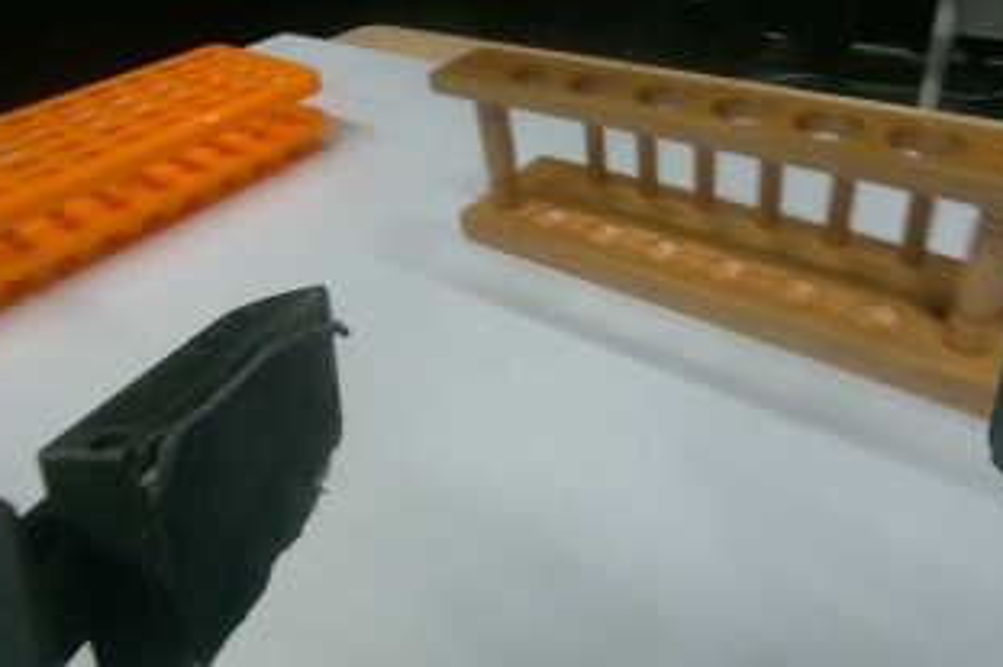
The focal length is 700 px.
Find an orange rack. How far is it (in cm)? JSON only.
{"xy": [62, 175], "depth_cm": 33.6}
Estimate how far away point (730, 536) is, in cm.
20.7
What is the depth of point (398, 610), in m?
0.20
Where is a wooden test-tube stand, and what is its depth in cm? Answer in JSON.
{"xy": [885, 307], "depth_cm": 26.0}
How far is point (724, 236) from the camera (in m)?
0.30
